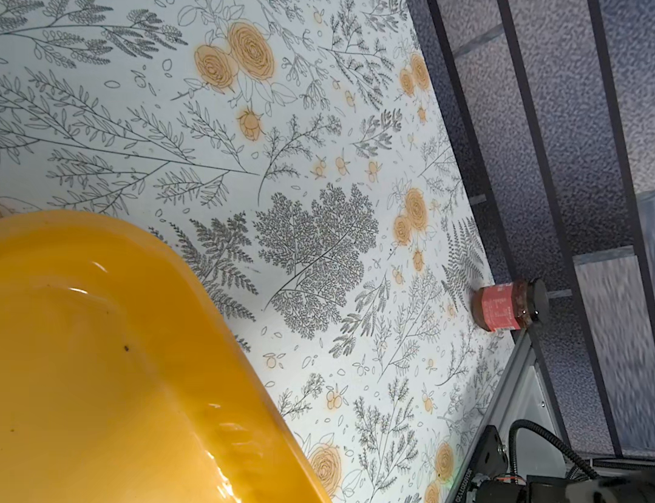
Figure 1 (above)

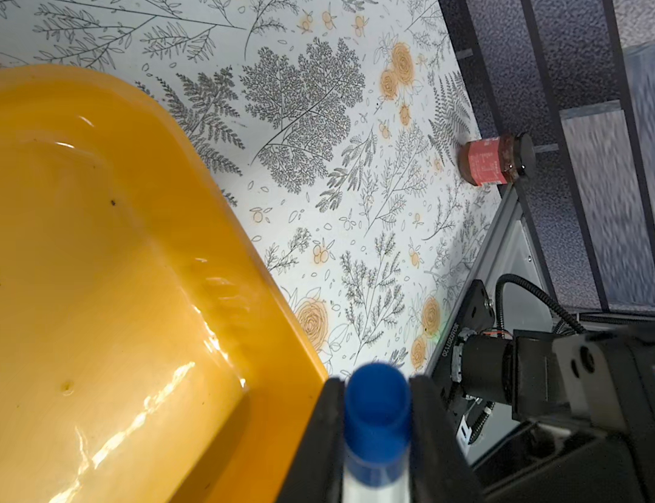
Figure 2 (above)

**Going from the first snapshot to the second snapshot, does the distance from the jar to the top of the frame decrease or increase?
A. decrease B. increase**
A

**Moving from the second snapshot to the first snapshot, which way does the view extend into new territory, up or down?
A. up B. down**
A

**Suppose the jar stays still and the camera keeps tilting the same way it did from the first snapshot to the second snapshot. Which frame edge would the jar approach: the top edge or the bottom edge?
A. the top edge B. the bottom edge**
A

